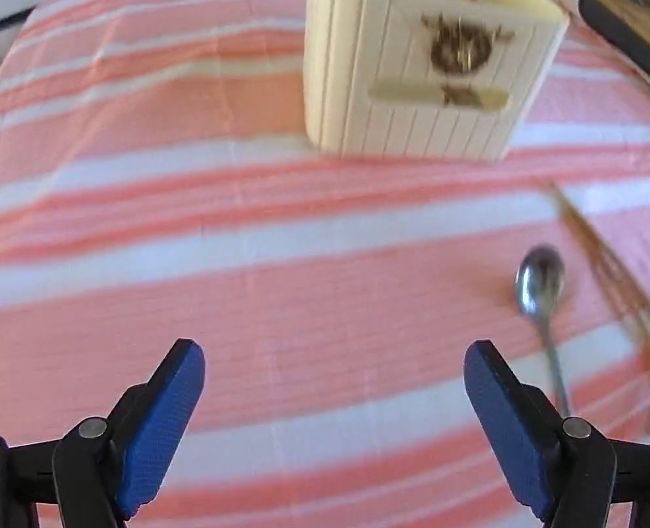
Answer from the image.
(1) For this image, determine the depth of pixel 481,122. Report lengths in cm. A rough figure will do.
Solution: 24 cm.
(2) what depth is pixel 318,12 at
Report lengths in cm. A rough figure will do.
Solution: 19 cm.
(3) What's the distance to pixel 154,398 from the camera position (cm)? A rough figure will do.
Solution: 8 cm.
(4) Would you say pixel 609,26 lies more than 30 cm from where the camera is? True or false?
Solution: True.
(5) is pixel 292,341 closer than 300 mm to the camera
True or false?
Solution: True.
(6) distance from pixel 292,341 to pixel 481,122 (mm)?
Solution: 184 mm.
